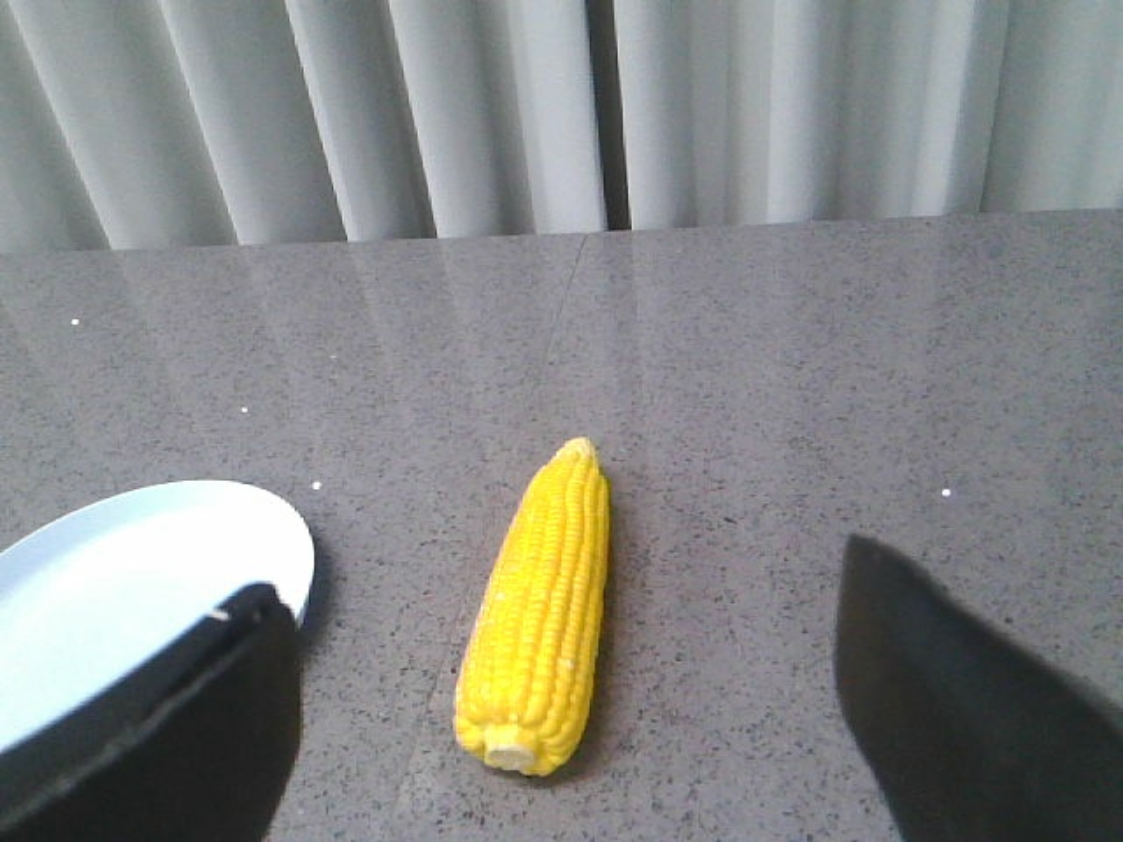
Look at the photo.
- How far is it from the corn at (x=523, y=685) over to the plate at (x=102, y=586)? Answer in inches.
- 10.0 in
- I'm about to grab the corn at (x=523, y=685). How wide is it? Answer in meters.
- 0.048 m
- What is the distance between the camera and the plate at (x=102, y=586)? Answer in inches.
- 17.4 in
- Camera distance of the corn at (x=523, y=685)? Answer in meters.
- 0.311 m
